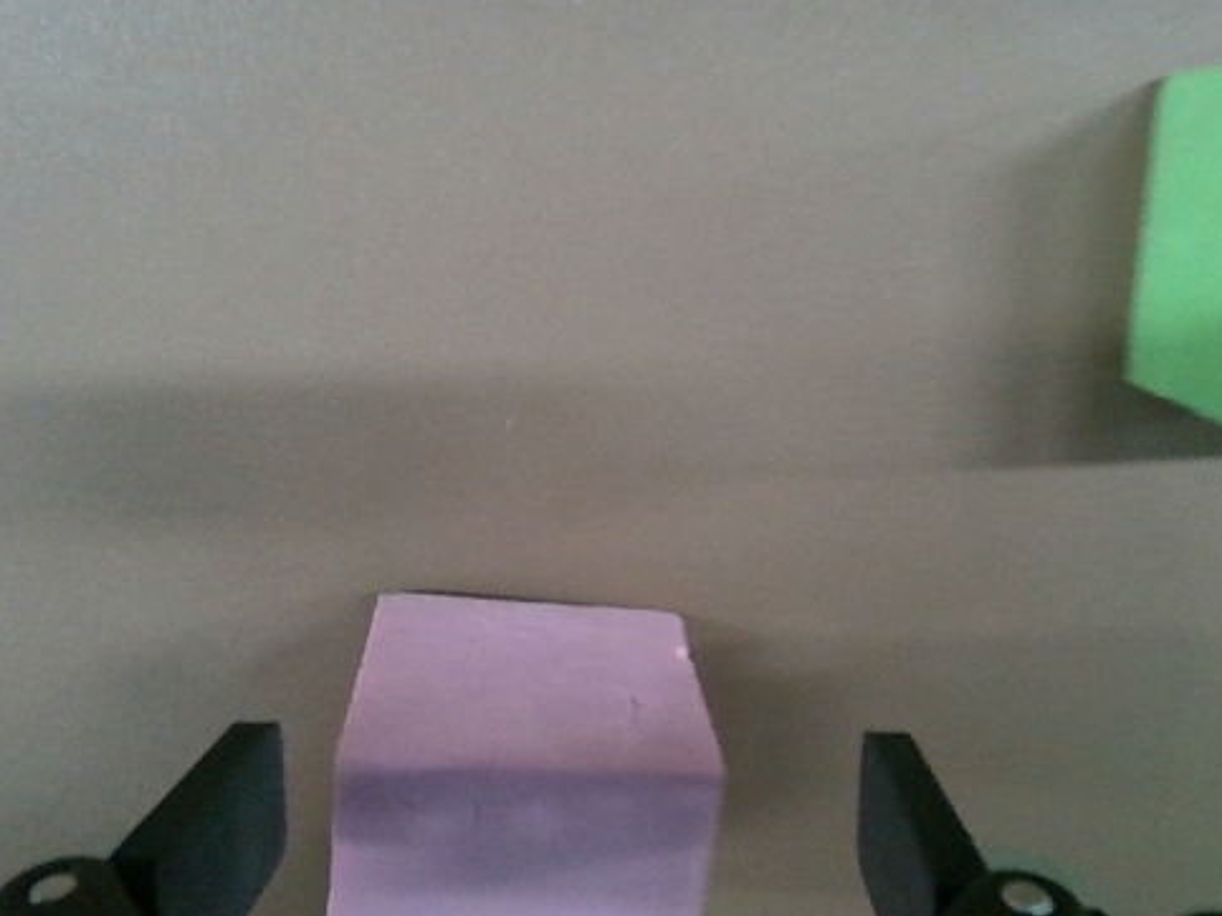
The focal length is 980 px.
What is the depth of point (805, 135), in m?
0.185
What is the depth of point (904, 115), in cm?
18.3
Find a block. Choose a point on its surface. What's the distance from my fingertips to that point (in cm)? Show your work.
Where the fingertips would meet: at (573, 781), depth ≈ 16.4 cm
Block: at (530, 765), depth ≈ 15.3 cm
Forward = object depth - fingertip depth = 15.3 - 16.4 = -1.1 cm
Right of the fingertips ≈ -0.6 cm
Down from the fingertips ≈ -0.7 cm
Straight-line distance = √(forward² + right² + down²) = √((-1.1)² + (-0.6)² + (-0.7)²) = 1.4 cm
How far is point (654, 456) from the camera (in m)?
0.200
